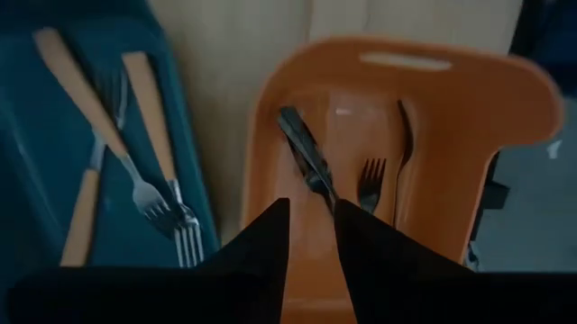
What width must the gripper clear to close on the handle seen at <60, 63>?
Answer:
Around 1.9 centimeters.
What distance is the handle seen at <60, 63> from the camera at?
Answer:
Around 23.1 centimeters.
